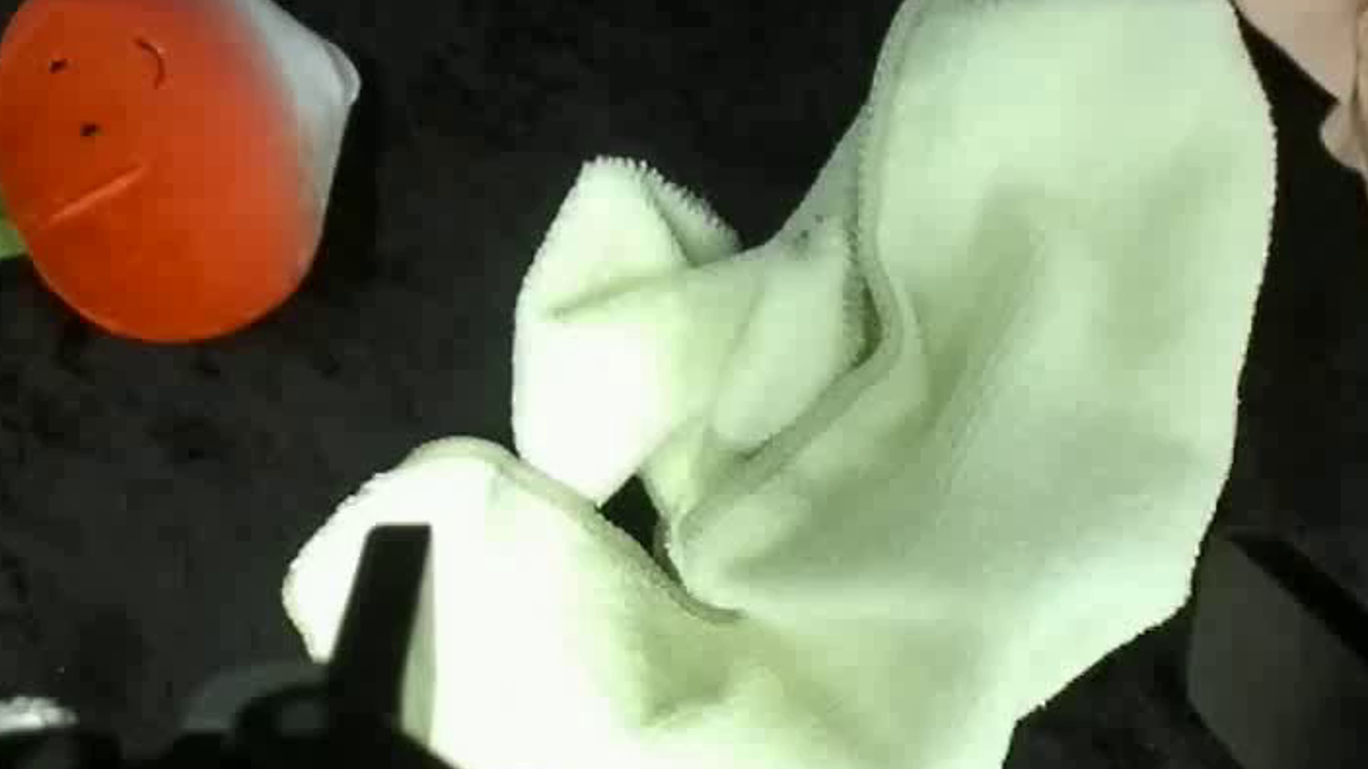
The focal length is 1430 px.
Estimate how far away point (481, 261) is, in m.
0.35
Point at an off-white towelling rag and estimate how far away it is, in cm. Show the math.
Pixel: (905, 396)
Endpoints: (576, 184), (1160, 618)
Size in pixels = sqrt((1160 - 576)^2 + (618 - 184)^2) = 728 px
Actual size: about 14.6 cm
Depth = focal length * actual size / size in pixels = 1430 * 14.6 / 728 = 28.7 cm
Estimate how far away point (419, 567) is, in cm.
14.5
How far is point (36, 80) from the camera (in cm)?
27.4
